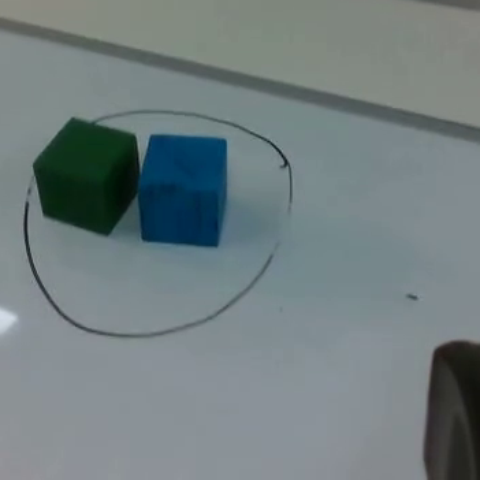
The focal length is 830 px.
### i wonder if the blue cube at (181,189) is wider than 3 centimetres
Yep

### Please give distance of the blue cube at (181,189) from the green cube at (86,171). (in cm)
6 centimetres

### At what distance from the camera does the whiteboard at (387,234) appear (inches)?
21 inches

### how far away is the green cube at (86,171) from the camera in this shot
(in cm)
51 centimetres

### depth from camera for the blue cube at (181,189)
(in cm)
49 centimetres

